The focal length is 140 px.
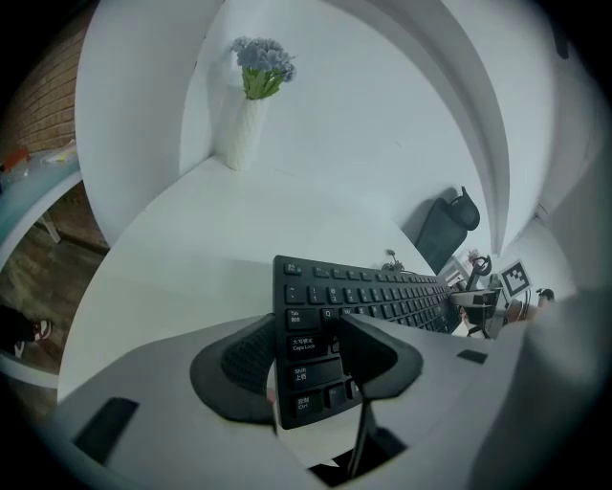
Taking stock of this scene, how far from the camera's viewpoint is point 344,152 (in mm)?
429

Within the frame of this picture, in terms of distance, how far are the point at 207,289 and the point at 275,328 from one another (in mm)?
80

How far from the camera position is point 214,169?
11.03 inches

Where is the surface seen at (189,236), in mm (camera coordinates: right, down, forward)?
(-144, -8, 148)

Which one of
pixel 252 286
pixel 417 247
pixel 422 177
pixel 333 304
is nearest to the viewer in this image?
pixel 333 304

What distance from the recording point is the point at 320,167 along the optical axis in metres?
0.456

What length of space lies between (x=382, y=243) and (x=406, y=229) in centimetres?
54.4

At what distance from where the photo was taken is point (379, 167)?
483 millimetres

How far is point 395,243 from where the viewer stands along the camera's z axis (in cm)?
43.8

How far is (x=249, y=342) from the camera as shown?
0.238ft

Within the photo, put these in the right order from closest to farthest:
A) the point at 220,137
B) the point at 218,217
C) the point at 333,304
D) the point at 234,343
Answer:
the point at 234,343, the point at 333,304, the point at 218,217, the point at 220,137

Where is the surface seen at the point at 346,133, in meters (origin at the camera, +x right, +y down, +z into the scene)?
(0.124, -0.347, 0.384)

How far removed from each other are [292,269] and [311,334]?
0.056 metres

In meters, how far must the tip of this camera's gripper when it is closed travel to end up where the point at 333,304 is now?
0.017

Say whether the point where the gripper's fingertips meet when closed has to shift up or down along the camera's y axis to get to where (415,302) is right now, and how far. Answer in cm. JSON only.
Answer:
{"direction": "down", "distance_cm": 2.1}

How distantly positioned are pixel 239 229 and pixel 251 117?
26.6 cm

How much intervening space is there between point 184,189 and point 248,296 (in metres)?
0.219

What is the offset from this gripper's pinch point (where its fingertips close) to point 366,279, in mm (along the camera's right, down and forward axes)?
(54, -15, 32)

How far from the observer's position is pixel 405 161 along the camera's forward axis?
47.0cm

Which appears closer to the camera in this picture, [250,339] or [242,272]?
[250,339]

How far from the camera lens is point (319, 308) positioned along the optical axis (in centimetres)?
11.4

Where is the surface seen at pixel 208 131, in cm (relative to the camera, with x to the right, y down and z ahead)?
(-24.3, -27.5, 26.1)

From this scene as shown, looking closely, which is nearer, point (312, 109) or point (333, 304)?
point (333, 304)

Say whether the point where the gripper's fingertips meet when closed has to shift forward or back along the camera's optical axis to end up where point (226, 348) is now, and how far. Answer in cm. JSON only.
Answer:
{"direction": "back", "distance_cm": 5.3}

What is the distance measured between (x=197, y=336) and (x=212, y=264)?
9.5 cm

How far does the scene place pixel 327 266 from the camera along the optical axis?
0.445ft

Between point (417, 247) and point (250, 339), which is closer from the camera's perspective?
point (250, 339)
